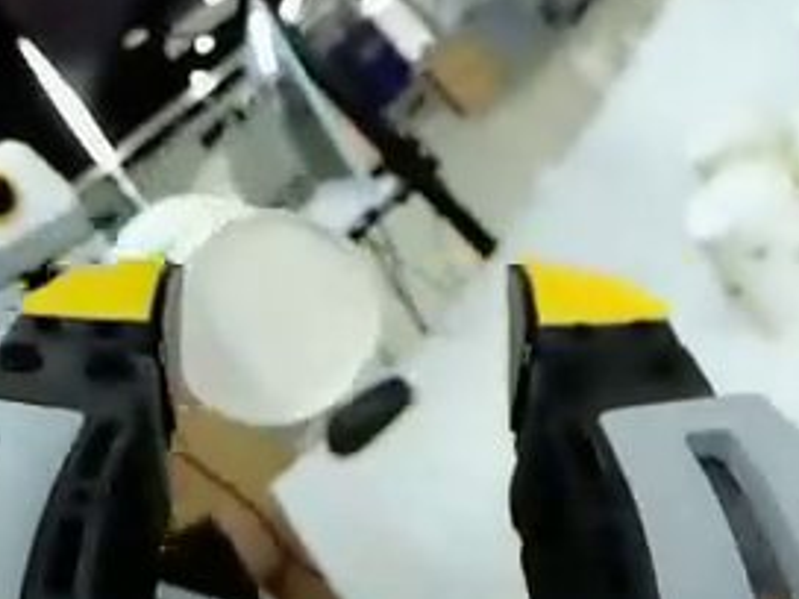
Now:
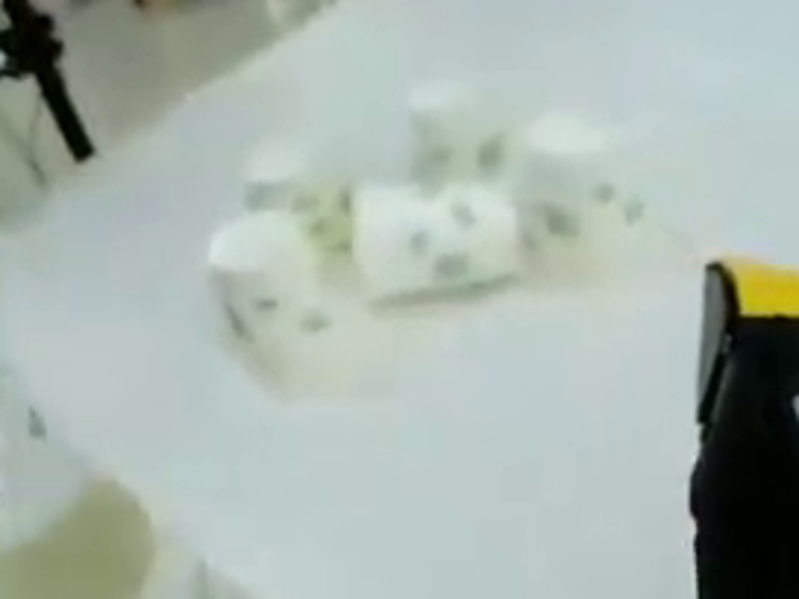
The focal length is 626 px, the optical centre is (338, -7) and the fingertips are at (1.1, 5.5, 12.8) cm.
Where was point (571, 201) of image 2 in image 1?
out of view
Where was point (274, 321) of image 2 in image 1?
[770, 267]
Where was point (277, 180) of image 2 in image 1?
[717, 147]
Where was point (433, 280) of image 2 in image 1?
out of view
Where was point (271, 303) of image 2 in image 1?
[762, 251]
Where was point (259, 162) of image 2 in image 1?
[693, 141]
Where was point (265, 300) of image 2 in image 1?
[757, 250]
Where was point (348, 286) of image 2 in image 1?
out of view
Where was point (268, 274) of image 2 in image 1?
[749, 226]
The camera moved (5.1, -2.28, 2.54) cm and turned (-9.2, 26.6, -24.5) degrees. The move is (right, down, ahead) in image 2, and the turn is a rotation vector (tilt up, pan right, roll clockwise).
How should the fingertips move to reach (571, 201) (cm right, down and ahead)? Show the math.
In image 1: out of view, so can't triangulate
Depth ≈ 27.2 cm
Right of the camera ≈ 11.1 cm
Down from the camera ≈ 9.9 cm
Offset = (right, down, depth) − fingertips = (11.1, 9.9, 27.2) − (1.1, 5.5, 12.8) = (10.0, 4.4, 14.4) cm
Is that point where the fingertips would close? no
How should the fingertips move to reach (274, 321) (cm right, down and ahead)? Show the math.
In image 1: (770, 267)
Lens distortion: too large to triangulate
Depth ≈ 26.4 cm
Right of the camera ≈ -3.0 cm
Down from the camera ≈ 15.4 cm
Offset = (right, down, depth) − fingertips = (-3.0, 15.4, 26.4) − (1.1, 5.5, 12.8) = (-4.1, 9.9, 13.6) cm
Is that point where the fingertips would close? no
